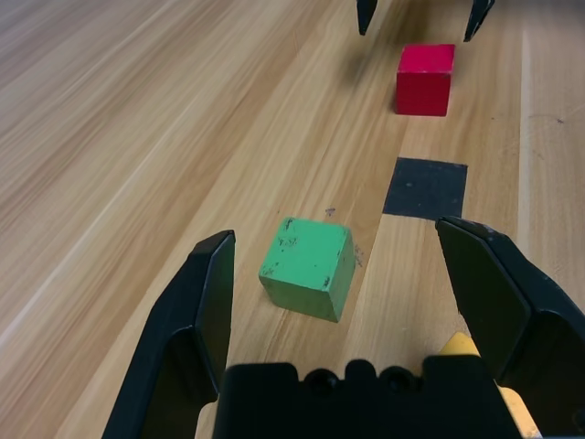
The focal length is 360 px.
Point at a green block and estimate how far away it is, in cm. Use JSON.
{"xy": [308, 265], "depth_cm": 19.0}
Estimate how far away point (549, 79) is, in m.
0.294
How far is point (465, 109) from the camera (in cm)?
29.3
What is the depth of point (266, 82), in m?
0.375
